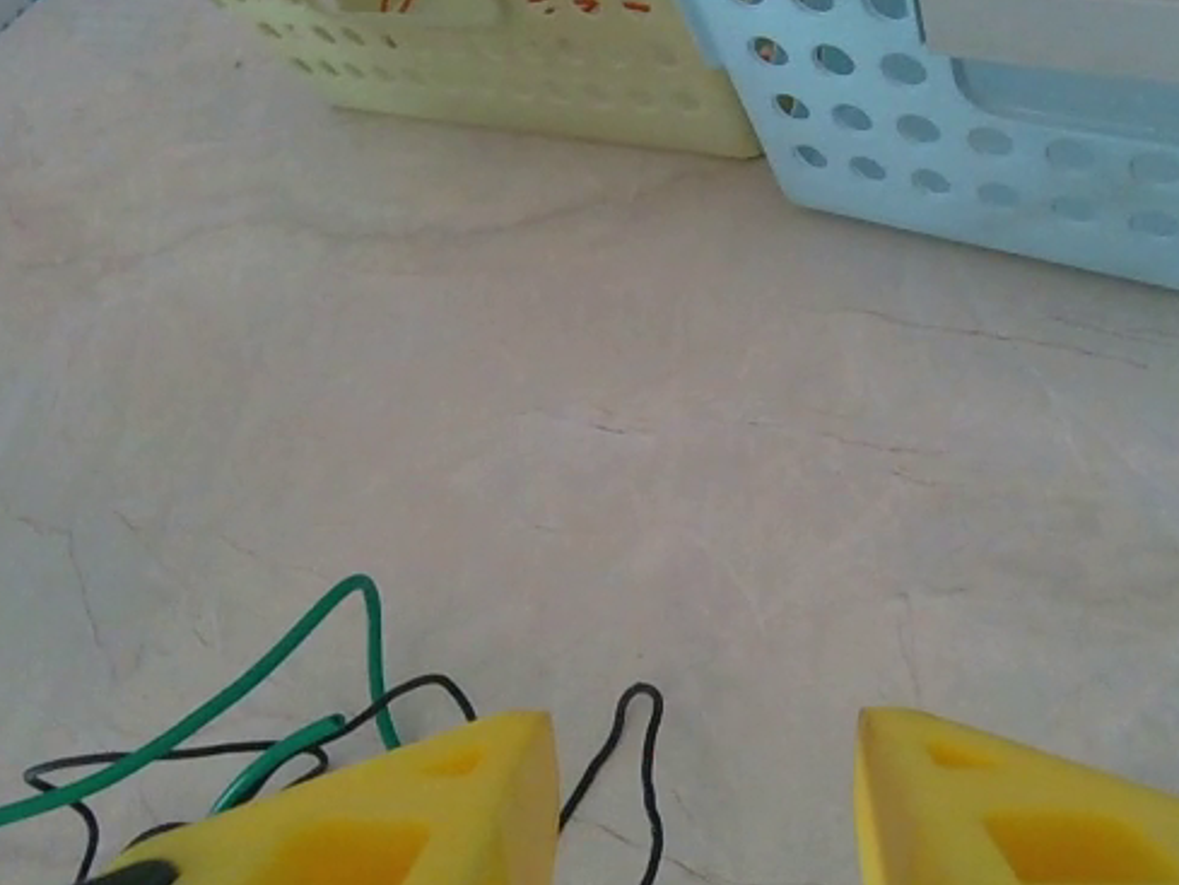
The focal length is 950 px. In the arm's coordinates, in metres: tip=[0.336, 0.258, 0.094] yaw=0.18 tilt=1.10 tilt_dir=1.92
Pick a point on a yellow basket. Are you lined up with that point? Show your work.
Yellow basket: at (567, 42)
Going straight down, the gripper lands at: (861, 881)
Gap right in the picture ≈ -0.044 m
Gap up in the picture ≈ 0.183 m
Picture right, in the arm's axes = (cos(yaw), sin(yaw)) = (cos(0.18), sin(0.18)) = (0.984, 0.179)
Picture up, in the arm's axes = (-sin(yaw), cos(yaw)) = (-0.179, 0.984)
Move = gap right × picture right + gap up × picture up = -0.044 × (0.984, 0.179) + 0.183 × (-0.179, 0.984) = (-0.076, 0.172) m
Goal = tip + move = (0.336, 0.258) + (-0.076, 0.172) = (0.260, 0.430) m
Length of the move = √((-0.076)² + 0.172²) = 0.188 m
Lined up (within 0.02 m)? 0.188 ≥ 0.02, so no
